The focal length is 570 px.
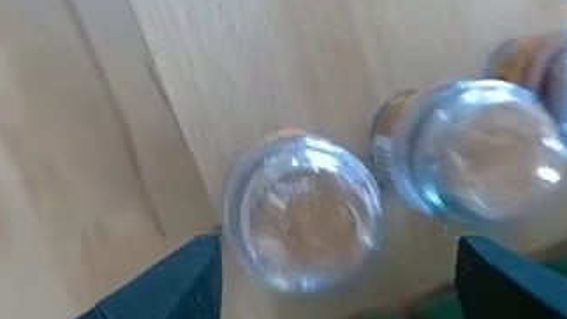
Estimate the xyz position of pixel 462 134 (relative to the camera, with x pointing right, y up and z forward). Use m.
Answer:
(0.044, 0.006, 0.138)

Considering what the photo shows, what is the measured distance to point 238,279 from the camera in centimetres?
23.8

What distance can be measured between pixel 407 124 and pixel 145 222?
0.413 feet

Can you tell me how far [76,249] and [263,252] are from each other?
0.402 ft

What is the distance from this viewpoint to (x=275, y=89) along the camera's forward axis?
7.35 inches

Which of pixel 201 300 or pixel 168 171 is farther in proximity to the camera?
pixel 168 171

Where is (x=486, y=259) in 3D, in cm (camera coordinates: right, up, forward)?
(3.3, -1.6, 9.2)

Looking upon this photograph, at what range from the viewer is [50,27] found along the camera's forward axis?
0.725ft

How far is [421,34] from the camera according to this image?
0.622 ft

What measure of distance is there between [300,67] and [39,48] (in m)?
0.107

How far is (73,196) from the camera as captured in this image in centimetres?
22.8

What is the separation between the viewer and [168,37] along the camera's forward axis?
0.596 feet

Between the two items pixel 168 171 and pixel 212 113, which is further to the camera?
pixel 168 171

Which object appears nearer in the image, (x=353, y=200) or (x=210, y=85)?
(x=353, y=200)

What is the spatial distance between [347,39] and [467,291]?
10.8cm

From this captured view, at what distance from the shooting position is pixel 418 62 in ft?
0.624

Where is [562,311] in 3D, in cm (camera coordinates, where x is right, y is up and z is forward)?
(3.6, -2.0, 7.3)

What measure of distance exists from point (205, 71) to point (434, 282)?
106 millimetres

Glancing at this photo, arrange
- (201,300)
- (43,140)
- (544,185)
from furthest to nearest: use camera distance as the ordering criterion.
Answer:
1. (43,140)
2. (544,185)
3. (201,300)

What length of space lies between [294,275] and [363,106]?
0.074 m

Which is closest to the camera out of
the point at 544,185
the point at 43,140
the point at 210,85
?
the point at 544,185

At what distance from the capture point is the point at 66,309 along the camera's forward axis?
231 mm

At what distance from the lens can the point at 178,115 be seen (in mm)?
184
